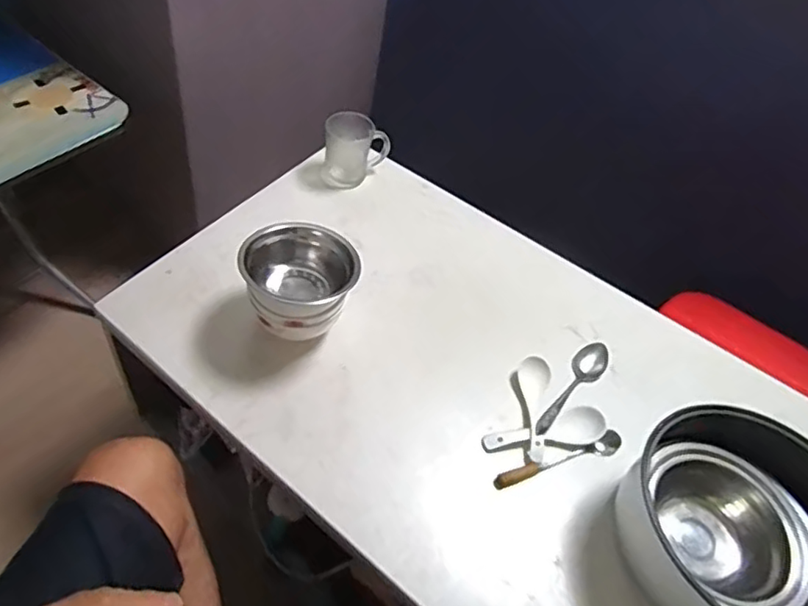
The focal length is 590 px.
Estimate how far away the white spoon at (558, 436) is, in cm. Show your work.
Edge pixels: (486, 453), (603, 416)
Actual size across the view ≈ 13.4 cm
Size in the image = √((603 − 486)² + (453 − 416)²) = 123 px
Distance = focal length × actual size / size in the image = 590 × 13.4 / 123 = 64.3 cm
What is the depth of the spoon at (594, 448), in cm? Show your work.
Edge pixels: (495, 488), (621, 437)
Actual size across the view ≈ 14.5 cm
Size in the image = √((621 − 495)² + (488 − 437)²) = 136 px
Distance = focal length × actual size / size in the image = 590 × 14.5 / 136 = 62.9 cm
